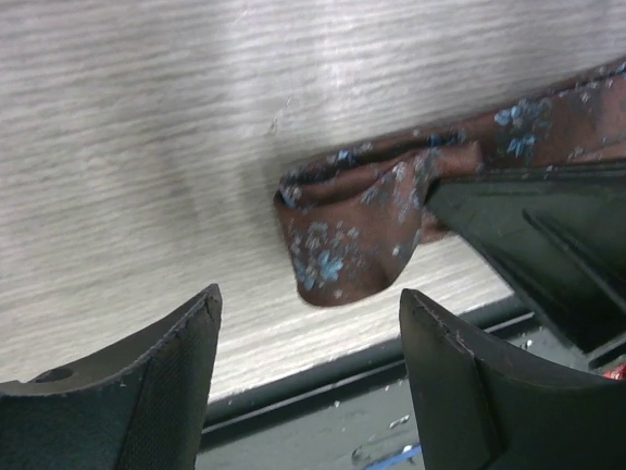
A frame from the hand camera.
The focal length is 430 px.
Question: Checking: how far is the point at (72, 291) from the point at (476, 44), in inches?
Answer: About 7.2 inches, straight-line.

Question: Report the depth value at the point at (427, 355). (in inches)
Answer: Its depth is about 4.4 inches.

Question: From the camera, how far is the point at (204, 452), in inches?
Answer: About 8.1 inches from the camera.

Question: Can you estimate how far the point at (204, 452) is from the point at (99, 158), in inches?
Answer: I'd say 5.8 inches.

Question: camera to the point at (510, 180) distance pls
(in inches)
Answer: Close to 6.0 inches.

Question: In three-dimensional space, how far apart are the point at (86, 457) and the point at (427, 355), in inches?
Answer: 3.2 inches or so.

